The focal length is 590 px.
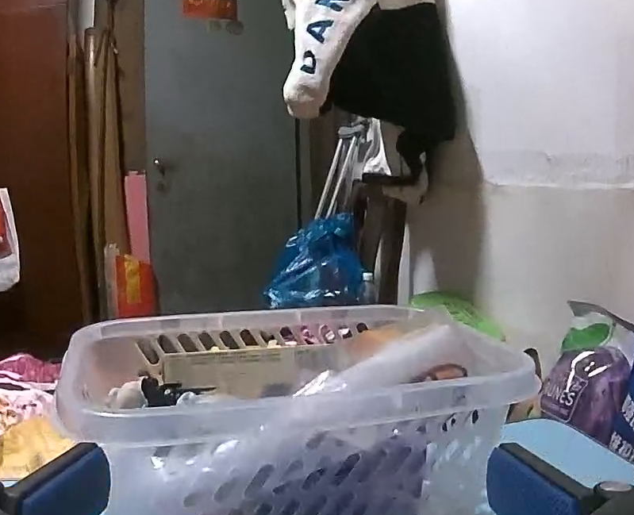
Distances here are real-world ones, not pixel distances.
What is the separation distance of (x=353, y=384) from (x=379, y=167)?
4.625 ft

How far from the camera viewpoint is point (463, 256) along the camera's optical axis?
1574 mm

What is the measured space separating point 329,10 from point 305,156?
5.472ft

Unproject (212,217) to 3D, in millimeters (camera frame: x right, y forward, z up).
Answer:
(-508, 2855, 196)

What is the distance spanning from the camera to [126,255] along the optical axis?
2.667 m

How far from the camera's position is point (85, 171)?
2584mm

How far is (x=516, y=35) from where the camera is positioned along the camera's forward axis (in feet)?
4.183

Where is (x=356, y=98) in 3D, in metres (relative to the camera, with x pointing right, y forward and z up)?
(0.100, 1.439, 0.398)

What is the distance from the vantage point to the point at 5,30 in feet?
7.053

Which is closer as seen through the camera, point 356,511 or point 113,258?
point 356,511

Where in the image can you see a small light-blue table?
(543, 450)

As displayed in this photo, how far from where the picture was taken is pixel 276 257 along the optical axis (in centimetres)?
300.2

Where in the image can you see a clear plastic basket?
(297,434)

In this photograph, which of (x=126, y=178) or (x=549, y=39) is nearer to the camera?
(x=549, y=39)

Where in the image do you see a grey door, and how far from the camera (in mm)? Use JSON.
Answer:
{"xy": [218, 140], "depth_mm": 2824}

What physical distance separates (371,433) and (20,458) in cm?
83.2

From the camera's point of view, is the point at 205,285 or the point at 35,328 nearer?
the point at 35,328

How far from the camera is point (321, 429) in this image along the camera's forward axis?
0.954ft

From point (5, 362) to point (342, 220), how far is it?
1.165m

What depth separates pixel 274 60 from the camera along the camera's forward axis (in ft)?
9.428
